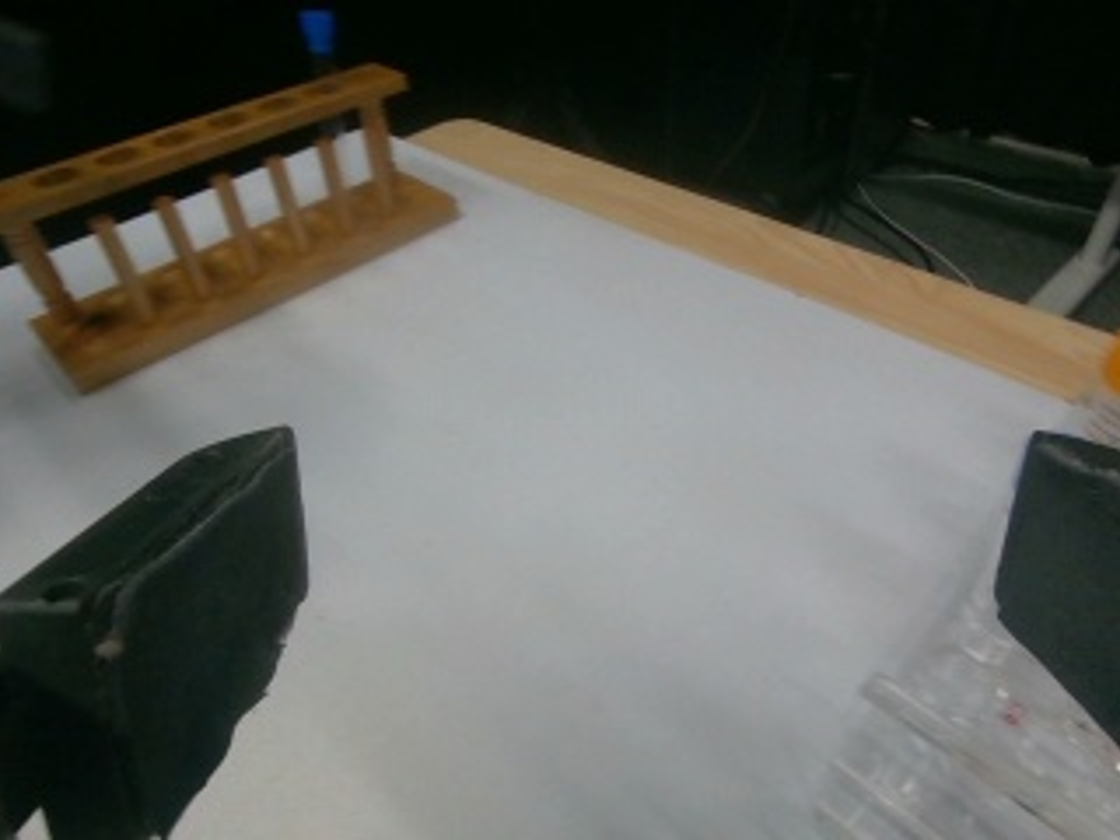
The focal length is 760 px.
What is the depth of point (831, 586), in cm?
27.0
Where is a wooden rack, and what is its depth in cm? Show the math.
Position in the image: (124, 327)
Opposite edges: (38, 287), (391, 144)
Size in pixels = sqrt((391 - 38)^2 + (287 - 144)^2) = 381 px
True size: about 20.7 cm
Distance = focal length * true size / size in pixels = 760 * 20.7 / 381 = 41.3 cm
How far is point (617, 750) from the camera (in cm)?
23.1
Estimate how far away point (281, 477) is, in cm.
8.2
